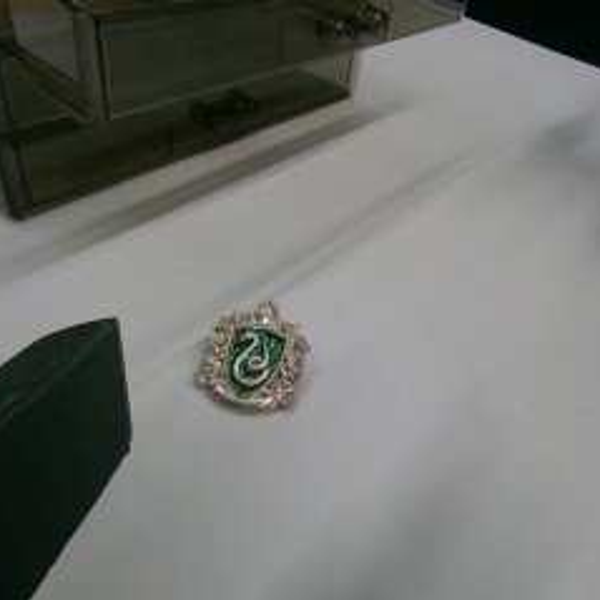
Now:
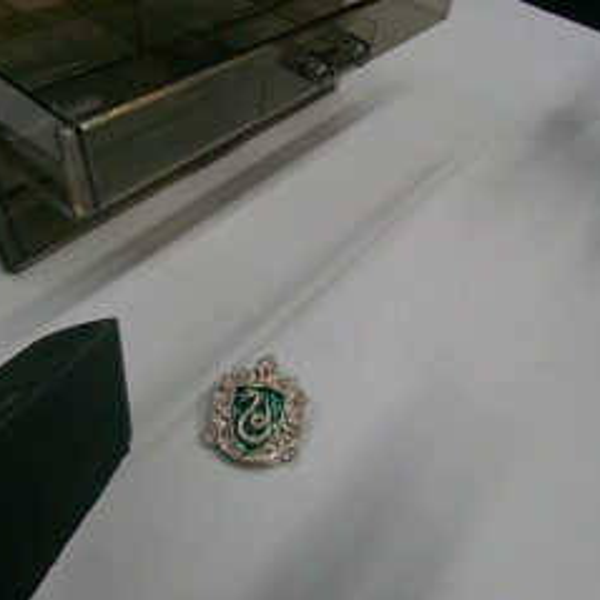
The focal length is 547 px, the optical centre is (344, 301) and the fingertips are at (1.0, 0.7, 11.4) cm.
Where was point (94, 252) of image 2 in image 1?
[101, 209]
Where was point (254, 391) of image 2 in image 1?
[253, 333]
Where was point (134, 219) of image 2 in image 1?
[145, 185]
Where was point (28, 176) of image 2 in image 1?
[42, 88]
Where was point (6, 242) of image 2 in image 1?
[14, 186]
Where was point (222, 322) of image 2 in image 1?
[225, 277]
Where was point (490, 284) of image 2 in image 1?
[496, 268]
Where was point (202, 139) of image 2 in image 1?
[217, 60]
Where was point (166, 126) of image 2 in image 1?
[184, 43]
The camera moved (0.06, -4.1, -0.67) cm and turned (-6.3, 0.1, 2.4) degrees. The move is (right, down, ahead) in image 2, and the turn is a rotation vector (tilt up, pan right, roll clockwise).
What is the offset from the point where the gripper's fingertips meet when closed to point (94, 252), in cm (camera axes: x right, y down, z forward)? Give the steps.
Match in image 1: (101, 209)
Lens distortion: small
With the camera's turn undone = (101, 209) rotated by (6.3, -0.1, -2.4) degrees = (89, 156)
Parallax in y = 156 - 252 = -96 px
Pixels from centre = 156 - 301 = -145 px
Depth = (focal length · move down - pixels from centre · move ahead) / parallax = (547 · (-4.1) - (-145) · (-0.67)) / (-96) = (-2242.7 - 97.15) / (-96) = -2339.85 / (-96) = 24.4 cm
Right of the camera = (x - centre x) · depth / focal length = (94 - 344) · 24.4 / 547 = -11.2 cm
Down from the camera = (y - centre y) · depth / focal length = (252 - 301) · 24.4 / 547 = -2.2 cm
From the fingertips = (right, down, depth) - fingertips = (-11.2, -2.2, 24.4) - (1.0, 0.7, 11.4) = (-12.2, -2.9, 13.0) cm
Is that point where the fingertips would close? no
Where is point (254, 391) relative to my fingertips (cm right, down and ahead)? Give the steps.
Match in image 1: (253, 333)
Lens distortion: small
With the camera's turn undone = (253, 333) rotated by (6.3, -0.1, -2.4) degrees = (252, 277)
Parallax in y = 277 - 391 = -114 px
Pixels from centre = 277 - 301 = -24 px
Depth = (focal length · move down - pixels from centre · move ahead) / parallax = (547 · (-4.1) - (-24) · (-0.67)) / (-114) = (-2242.7 - 16.08) / (-114) = -2258.78 / (-114) = 19.8 cm
Right of the camera = (x - centre x) · depth / focal length = (254 - 344) · 19.8 / 547 = -3.3 cm
Down from the camera = (y - centre y) · depth / focal length = (391 - 301) · 19.8 / 547 = 3.3 cm
From the fingertips = (right, down, depth) - fingertips = (-3.3, 3.3, 19.8) - (1.0, 0.7, 11.4) = (-4.3, 2.6, 8.4) cm
Is that point where the fingertips would close? no
